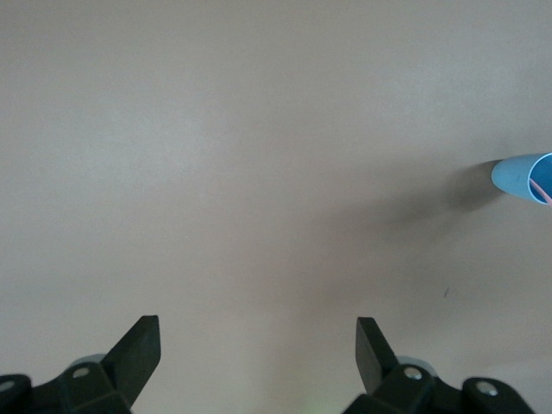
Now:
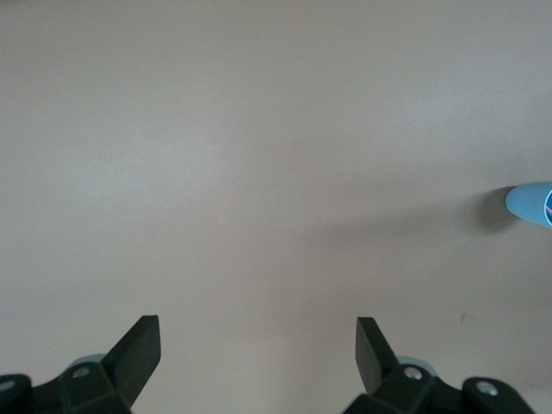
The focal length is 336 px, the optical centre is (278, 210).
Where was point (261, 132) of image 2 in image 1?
[241, 105]
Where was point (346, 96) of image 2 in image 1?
[328, 66]
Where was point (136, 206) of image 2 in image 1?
[115, 183]
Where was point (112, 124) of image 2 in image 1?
[86, 99]
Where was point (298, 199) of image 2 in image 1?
[280, 175]
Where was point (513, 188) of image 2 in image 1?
[499, 161]
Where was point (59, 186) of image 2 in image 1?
[35, 164]
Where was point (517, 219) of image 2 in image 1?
[502, 193]
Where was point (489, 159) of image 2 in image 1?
[475, 132]
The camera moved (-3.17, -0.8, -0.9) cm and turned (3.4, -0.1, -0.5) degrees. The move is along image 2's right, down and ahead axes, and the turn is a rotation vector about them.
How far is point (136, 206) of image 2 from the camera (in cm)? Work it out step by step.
Match in image 1: (115, 183)
Lens distortion: small
Without the rotation = (115, 183) rotated by (-3.4, 0.1, 0.5) degrees = (116, 202)
Parallax in x = 116 - 136 = -20 px
Pixels from centre = 116 - 278 = -162 px
Depth = (focal length * move right - pixels from centre * move ahead) / parallax = (336 * (-3.17) - (-162) * (-0.9)) / (-20) = (-1065.12 - 145.8) / (-20) = -1210.92 / (-20) = 60.5 cm
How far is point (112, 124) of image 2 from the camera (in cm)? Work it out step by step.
Match in image 1: (86, 99)
Lens distortion: small
Without the rotation = (86, 99) rotated by (-3.4, 0.1, 0.5) degrees = (91, 119)
Parallax in x = 91 - 112 = -21 px
Pixels from centre = 91 - 278 = -187 px
Depth = (focal length * move right - pixels from centre * move ahead) / parallax = (336 * (-3.17) - (-187) * (-0.9)) / (-21) = (-1065.12 - 168.3) / (-21) = -1233.42 / (-21) = 58.7 cm
